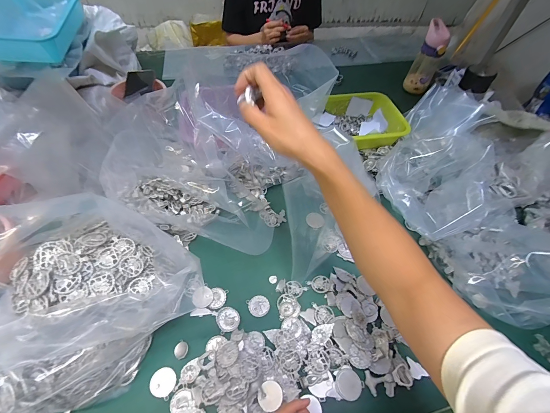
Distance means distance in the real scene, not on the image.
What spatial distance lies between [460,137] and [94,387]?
92.4 centimetres

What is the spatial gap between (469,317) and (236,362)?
321mm

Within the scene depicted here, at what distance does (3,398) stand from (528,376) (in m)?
0.549

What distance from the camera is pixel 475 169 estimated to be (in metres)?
0.457

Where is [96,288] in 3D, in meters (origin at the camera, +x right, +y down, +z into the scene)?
(-0.261, 0.120, 0.383)

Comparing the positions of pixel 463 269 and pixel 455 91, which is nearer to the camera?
pixel 463 269

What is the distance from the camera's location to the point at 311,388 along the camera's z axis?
404 millimetres

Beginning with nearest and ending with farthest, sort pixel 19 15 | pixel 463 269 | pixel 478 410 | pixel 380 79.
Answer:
1. pixel 478 410
2. pixel 463 269
3. pixel 19 15
4. pixel 380 79

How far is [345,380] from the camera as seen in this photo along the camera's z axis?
0.405 metres

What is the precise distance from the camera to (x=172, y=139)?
0.612 m

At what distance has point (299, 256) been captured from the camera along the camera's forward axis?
536 millimetres

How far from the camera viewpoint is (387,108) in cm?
75.3

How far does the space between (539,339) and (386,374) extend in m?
0.296

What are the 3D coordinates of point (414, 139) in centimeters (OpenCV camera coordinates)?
(39.5, -18.9, 74.6)

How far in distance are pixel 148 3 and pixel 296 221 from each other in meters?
1.853

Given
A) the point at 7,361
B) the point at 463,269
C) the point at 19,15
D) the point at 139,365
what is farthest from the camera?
the point at 19,15

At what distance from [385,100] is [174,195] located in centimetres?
63.5

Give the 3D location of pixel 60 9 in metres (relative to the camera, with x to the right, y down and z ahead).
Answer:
(-0.520, -0.477, 0.636)

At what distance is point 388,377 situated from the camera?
408mm

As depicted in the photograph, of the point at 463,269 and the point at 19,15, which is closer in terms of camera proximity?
the point at 463,269

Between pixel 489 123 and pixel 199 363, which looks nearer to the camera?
pixel 199 363

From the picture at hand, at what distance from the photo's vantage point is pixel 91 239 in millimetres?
417

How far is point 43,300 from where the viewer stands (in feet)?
1.164
